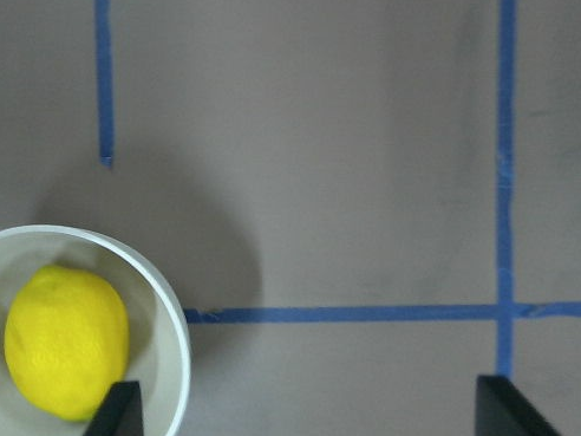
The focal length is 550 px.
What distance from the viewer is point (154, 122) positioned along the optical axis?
336 mm

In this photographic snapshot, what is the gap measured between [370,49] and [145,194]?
164 millimetres

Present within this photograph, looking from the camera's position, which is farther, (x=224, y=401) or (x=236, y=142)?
(x=224, y=401)

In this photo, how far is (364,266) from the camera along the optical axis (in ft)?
1.134

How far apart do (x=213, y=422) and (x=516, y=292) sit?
209mm

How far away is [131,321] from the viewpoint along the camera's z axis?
1.158 ft

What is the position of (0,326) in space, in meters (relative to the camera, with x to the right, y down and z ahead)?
(-0.177, 0.066, 0.330)

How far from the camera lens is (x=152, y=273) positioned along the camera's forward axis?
0.289 m

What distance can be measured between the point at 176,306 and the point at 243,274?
0.065 metres

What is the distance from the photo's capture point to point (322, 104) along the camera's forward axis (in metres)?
0.333

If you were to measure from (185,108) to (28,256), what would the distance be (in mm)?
129

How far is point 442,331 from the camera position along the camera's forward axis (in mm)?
350

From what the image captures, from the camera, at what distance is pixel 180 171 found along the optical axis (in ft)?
1.115

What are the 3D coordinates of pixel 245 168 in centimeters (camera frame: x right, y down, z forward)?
(-2.8, -3.1, 33.9)

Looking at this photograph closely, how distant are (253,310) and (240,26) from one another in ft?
0.578

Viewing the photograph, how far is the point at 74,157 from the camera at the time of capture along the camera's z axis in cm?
34.0

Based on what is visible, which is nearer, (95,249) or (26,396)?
(26,396)

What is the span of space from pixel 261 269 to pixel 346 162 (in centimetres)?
8.6

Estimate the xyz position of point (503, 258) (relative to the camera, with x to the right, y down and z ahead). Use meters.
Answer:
(0.130, 0.024, 0.343)

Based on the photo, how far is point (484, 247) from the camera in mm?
343
